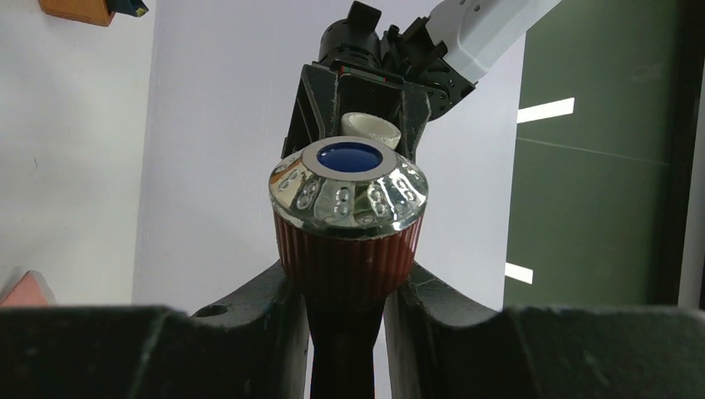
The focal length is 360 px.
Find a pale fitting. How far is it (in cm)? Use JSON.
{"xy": [371, 125], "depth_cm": 19.8}
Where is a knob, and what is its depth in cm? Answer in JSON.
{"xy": [349, 187], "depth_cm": 7.7}
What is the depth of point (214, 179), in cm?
76.7
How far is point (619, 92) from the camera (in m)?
1.351
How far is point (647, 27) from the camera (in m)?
1.392
